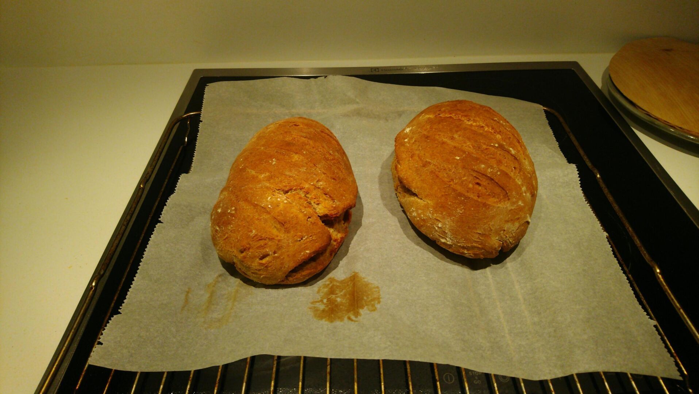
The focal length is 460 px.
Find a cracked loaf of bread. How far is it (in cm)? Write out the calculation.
Pixel: (285, 203)
Opposite edges: (253, 279), (319, 123)
Size in the image = sqrt((319 - 253)**2 + (279 - 123)**2) = 169 px
True size ~ 14.1 cm
Depth = focal length * true size / size in the image = 460 * 14.1 / 169 = 38.4 cm
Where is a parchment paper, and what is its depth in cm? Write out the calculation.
Pixel: (384, 248)
Opposite edges: (153, 236), (627, 282)
Size in the image = sqrt((627 - 153)**2 + (282 - 236)**2) = 476 px
True size ~ 40.5 cm
Depth = focal length * true size / size in the image = 460 * 40.5 / 476 = 39.1 cm
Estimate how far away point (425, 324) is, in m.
0.368
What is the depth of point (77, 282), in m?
0.410
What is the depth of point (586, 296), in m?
0.381
